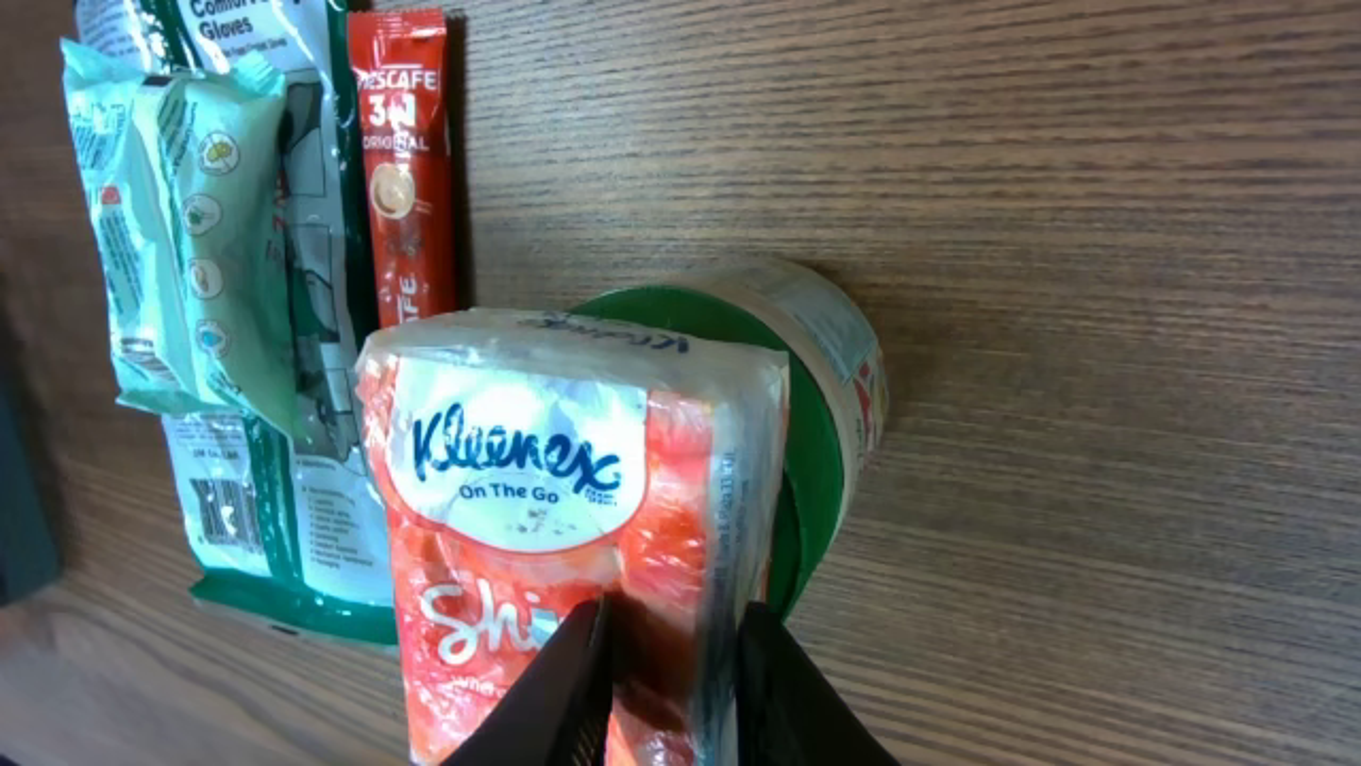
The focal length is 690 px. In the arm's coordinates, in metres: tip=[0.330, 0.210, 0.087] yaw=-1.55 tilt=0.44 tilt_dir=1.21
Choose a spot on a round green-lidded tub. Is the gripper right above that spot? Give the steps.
Round green-lidded tub: at (828, 394)
Going straight down, the gripper lands at: (672, 634)
Offset right in the picture ≈ 0.012 m
Offset up in the picture ≈ 0.025 m
Picture right, in the arm's axes = (cos(yaw), sin(yaw)) = (cos(-1.55), sin(-1.55)) = (0.021, -1.000)
Picture up, in the arm's axes = (-sin(yaw), cos(yaw)) = (1.000, 0.021)
Move = offset right × picture right + offset up × picture up = 0.012 × (0.021, -1.000) + 0.025 × (1.000, 0.021) = (0.025, -0.011) m
Target = tip + move = (0.330, 0.210) + (0.025, -0.011) = (0.355, 0.199) m
Length of the move = √(0.025² + (-0.011)²) = 0.027 m
Lined up (within 0.02 m)? 0.027 ≥ 0.02, so no
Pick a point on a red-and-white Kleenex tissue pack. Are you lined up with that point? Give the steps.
Red-and-white Kleenex tissue pack: at (558, 479)
Going straight down, the gripper lands at: (672, 634)
Offset right in the picture ≈ -0.010 m
Offset up in the picture ≈ 0.025 m
Picture right, in the arm's axes = (cos(yaw), sin(yaw)) = (cos(-1.55), sin(-1.55)) = (0.021, -1.000)
Picture up, in the arm's axes = (-sin(yaw), cos(yaw)) = (1.000, 0.021)
Move = offset right × picture right + offset up × picture up = -0.010 × (0.021, -1.000) + 0.025 × (1.000, 0.021) = (0.025, 0.011) m
Target = tip + move = (0.330, 0.210) + (0.025, 0.011) = (0.355, 0.221) m
Length of the move = √(0.025² + 0.011²) = 0.027 m
Lined up (within 0.02 m)? 0.027 ≥ 0.02, so no
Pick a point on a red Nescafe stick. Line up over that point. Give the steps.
Red Nescafe stick: at (405, 181)
Going straight down, the gripper lands at: (672, 634)
Offset right in the picture ≈ -0.127 m
Offset up in the picture ≈ 0.062 m
Picture right, in the arm's axes = (cos(yaw), sin(yaw)) = (cos(-1.55), sin(-1.55)) = (0.021, -1.000)
Picture up, in the arm's axes = (-sin(yaw), cos(yaw)) = (1.000, 0.021)
Move = offset right × picture right + offset up × picture up = -0.127 × (0.021, -1.000) + 0.062 × (1.000, 0.021) = (0.059, 0.128) m
Target = tip + move = (0.330, 0.210) + (0.059, 0.128) = (0.389, 0.338) m
Length of the move = √(0.059² + 0.128²) = 0.141 m
Lined up to begin with (within 0.02 m)? 0.141 ≥ 0.02, so no
